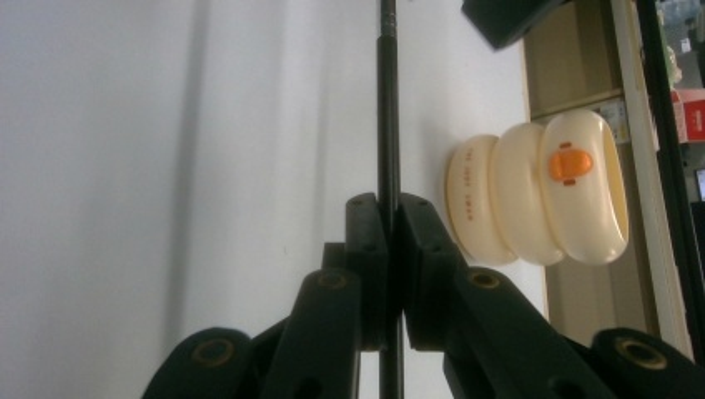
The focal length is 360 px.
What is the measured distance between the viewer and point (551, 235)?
0.729 ft

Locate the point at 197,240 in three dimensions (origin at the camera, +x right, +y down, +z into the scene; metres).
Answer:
(-0.055, 0.014, 0.127)

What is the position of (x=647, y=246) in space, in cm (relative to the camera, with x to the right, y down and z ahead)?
(88.6, 14.3, 107.5)

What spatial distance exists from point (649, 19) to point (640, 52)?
0.180 m

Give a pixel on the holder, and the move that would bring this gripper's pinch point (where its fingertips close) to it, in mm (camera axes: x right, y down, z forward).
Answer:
[539, 190], offset (103, -12, 103)

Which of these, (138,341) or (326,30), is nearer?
(138,341)

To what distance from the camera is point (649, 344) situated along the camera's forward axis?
0.055 metres

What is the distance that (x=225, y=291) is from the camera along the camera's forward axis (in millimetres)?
133

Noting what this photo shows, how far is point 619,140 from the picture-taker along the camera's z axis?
1.144 metres

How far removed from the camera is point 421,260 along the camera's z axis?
0.075m

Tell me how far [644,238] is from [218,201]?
1.415m

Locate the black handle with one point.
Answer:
[386, 117]

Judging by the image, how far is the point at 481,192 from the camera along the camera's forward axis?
23.7cm

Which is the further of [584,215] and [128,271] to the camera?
[584,215]

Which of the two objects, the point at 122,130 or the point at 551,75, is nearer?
the point at 122,130

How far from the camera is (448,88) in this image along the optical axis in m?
0.283

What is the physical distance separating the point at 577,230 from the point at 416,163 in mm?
102

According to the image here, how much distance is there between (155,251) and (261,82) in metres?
0.081

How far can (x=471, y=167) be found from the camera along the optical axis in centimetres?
24.2
